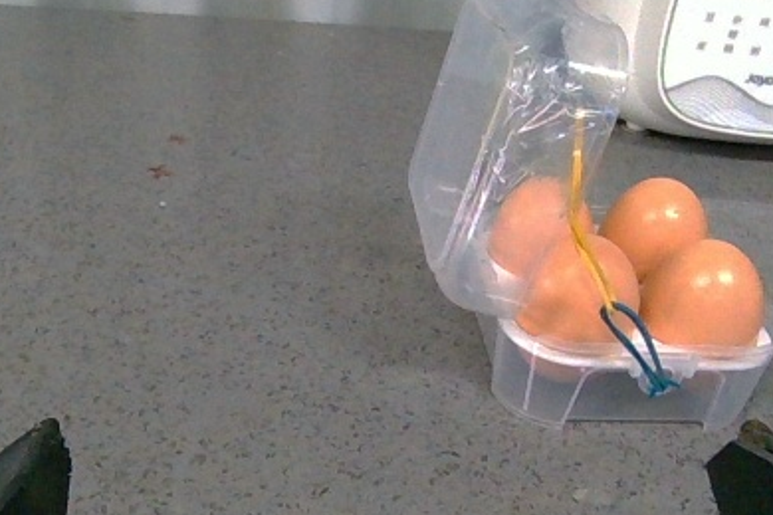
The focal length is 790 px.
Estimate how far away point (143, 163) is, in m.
0.449
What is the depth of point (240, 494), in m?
0.242
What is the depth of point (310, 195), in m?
0.423
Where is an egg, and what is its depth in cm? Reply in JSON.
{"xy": [706, 296], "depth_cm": 26.1}
